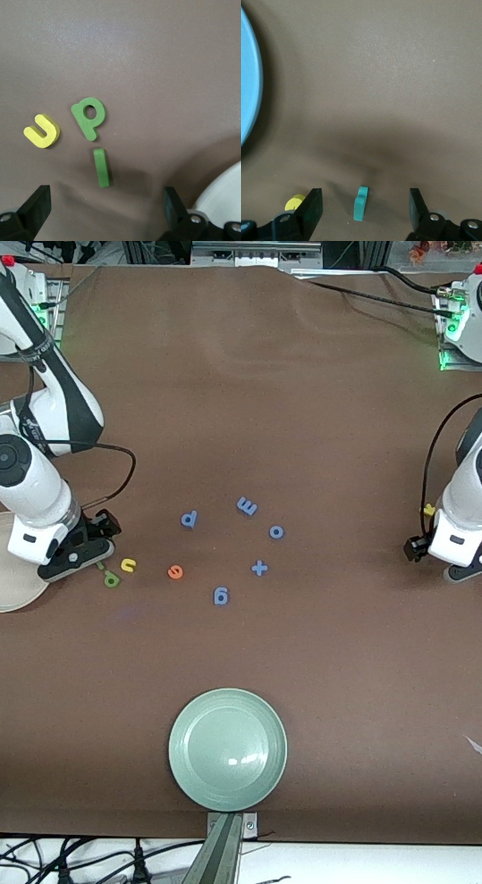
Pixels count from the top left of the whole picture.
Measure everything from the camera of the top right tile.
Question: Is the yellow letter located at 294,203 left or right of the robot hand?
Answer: Left, as far as I can tell.

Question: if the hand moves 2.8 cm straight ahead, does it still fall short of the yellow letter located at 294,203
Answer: No

